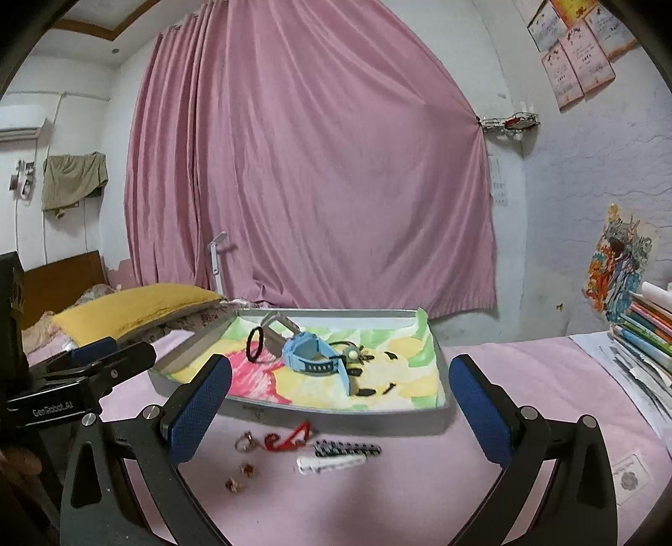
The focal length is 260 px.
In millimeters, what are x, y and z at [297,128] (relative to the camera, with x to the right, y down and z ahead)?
(-216, -823, 1177)

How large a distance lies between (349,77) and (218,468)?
1528 mm

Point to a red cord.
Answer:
(292,439)

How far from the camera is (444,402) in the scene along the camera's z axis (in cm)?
21.8

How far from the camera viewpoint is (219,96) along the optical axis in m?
1.183

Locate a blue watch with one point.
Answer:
(315,357)

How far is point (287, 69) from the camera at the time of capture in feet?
3.508

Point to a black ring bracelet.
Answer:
(255, 345)

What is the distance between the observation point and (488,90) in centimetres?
91.1

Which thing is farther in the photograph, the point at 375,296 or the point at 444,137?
the point at 375,296

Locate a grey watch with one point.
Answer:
(279,321)

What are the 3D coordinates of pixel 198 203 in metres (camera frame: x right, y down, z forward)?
(-0.840, -0.484, 1.329)

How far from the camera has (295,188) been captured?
4.190 feet

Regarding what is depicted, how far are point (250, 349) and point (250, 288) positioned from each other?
3.722ft

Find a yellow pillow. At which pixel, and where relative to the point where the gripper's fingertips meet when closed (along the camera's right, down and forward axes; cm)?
[138,311], offset (-60.2, 4.6, 47.5)

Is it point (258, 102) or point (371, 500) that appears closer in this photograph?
point (371, 500)

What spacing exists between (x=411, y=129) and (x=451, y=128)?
0.202m

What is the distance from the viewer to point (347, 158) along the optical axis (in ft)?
3.841

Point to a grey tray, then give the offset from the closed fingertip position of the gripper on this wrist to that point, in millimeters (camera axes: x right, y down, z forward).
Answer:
(336, 418), offset (-3, 80, 74)

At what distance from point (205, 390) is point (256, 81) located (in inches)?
66.10

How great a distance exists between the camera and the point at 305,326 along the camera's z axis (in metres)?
0.452

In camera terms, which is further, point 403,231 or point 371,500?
point 403,231

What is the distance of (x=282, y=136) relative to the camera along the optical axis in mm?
1204
